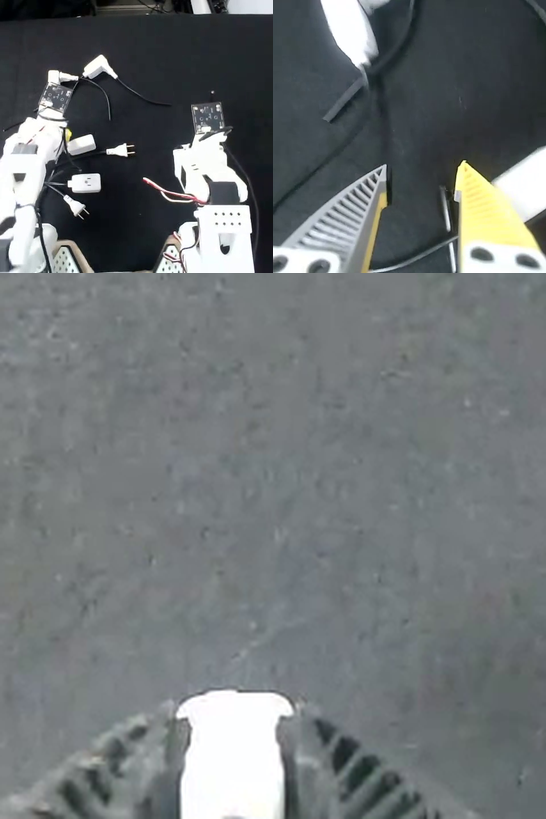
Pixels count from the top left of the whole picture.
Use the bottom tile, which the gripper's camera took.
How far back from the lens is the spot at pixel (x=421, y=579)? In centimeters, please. 19.8 centimeters
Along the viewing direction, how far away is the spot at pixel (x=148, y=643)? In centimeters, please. 19.6 centimeters
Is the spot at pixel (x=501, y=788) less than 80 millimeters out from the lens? no
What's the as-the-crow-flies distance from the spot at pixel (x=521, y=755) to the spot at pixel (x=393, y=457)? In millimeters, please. 61 millimeters
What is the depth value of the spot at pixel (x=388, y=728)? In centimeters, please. 19.2 centimeters
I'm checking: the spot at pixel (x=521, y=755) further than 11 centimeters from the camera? yes
